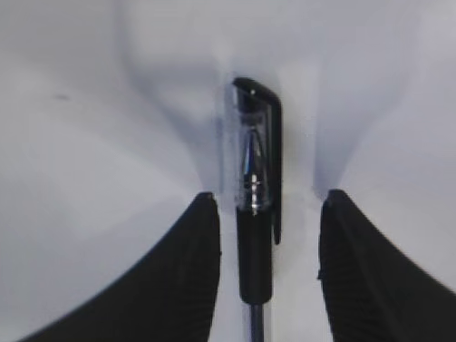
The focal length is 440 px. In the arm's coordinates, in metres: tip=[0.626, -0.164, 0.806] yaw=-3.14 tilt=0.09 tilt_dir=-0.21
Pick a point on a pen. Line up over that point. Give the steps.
Pen: at (257, 210)
Spot straight below the gripper: (267, 195)
Error right in the picture ~ -0.003 m
Error up in the picture ~ -0.004 m
Picture right, in the arm's axes = (cos(yaw), sin(yaw)) = (cos(-3.14), sin(-3.14)) = (-1.000, -0.002)
Picture up, in the arm's axes = (-sin(yaw), cos(yaw)) = (0.002, -1.000)
Move = error right * picture right + error up * picture up = -0.003 * (-1.000, -0.002) + (-0.004) * (0.002, -1.000) = (0.003, 0.004) m
New position = tip + move = (0.626, -0.164) + (0.003, 0.004) = (0.629, -0.160) m
Length of the move = sqrt(0.003**2 + 0.004**2) = 0.005 m
Lined up already (within 0.02 m)? 0.005 < 0.02, so yes
